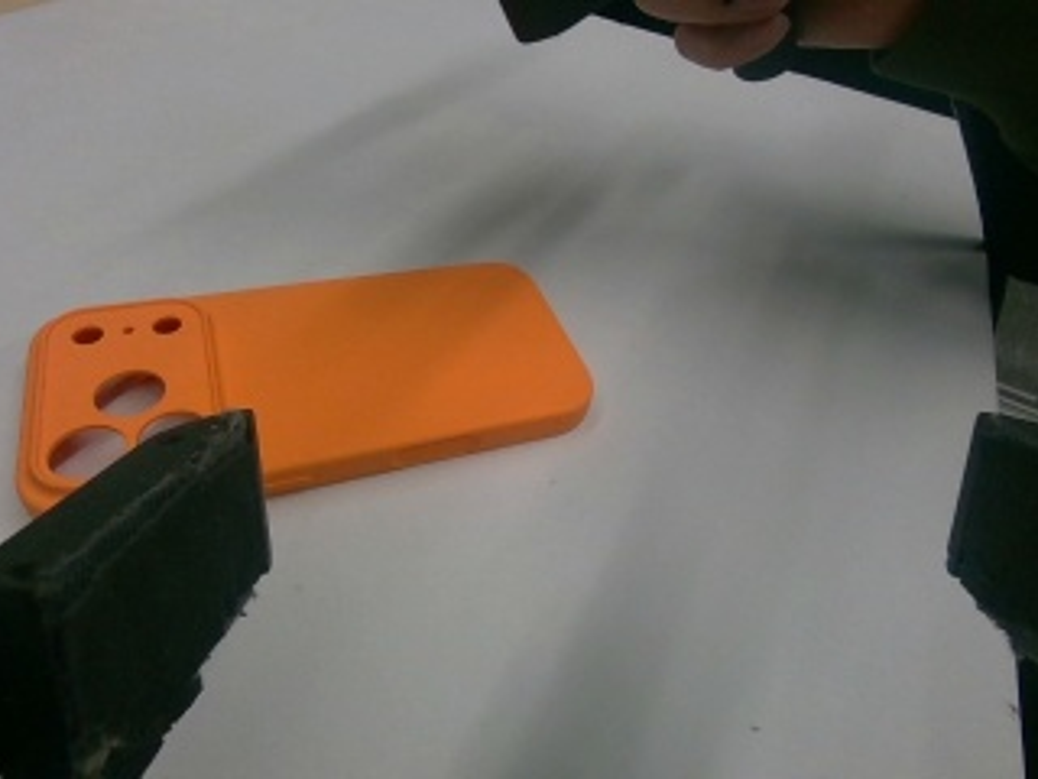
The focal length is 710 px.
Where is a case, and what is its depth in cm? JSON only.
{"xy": [329, 368], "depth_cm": 20.5}
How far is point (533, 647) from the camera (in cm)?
16.8
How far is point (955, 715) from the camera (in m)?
0.172
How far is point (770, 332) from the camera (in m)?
0.270
